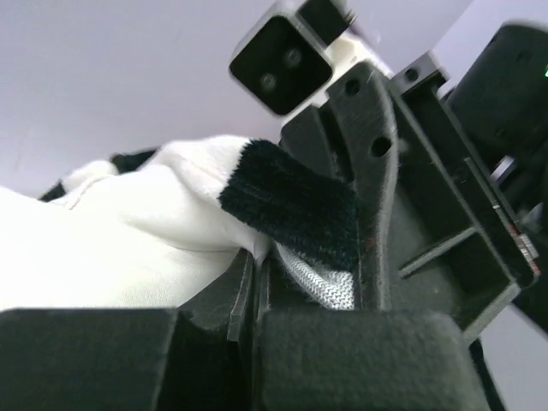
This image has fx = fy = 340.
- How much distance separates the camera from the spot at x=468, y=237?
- Its depth is about 4.6 inches.
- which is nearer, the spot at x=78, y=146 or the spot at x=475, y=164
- Pretty sure it's the spot at x=475, y=164.
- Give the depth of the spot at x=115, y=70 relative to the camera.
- Maybe 18.0 inches.
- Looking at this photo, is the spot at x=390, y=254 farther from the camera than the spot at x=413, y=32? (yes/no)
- No.
